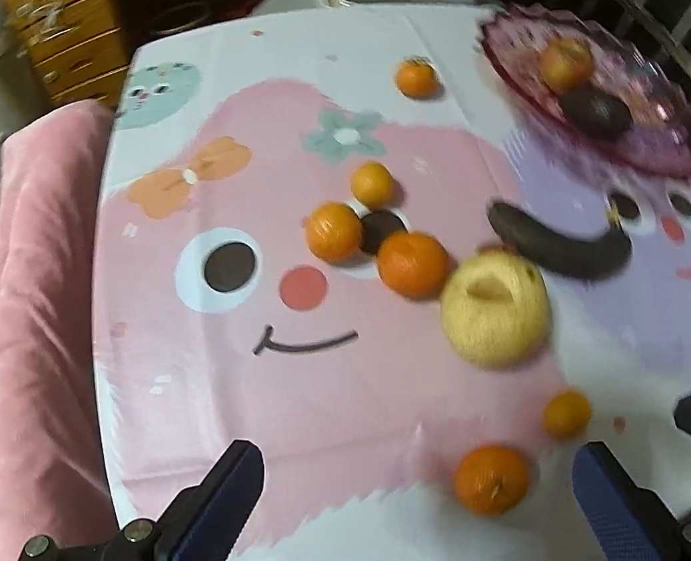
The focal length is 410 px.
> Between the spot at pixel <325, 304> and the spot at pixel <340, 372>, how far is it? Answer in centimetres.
The distance is about 5 centimetres.
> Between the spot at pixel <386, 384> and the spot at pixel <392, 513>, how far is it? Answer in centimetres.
The distance is about 8 centimetres.
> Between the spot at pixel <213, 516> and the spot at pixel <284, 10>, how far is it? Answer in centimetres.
The distance is about 100 centimetres.
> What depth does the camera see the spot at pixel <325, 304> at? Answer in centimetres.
The spot at pixel <325, 304> sits about 28 centimetres away.
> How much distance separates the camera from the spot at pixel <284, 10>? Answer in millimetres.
The camera is 802 millimetres from the spot at pixel <284, 10>.
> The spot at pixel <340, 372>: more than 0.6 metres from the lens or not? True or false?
False.
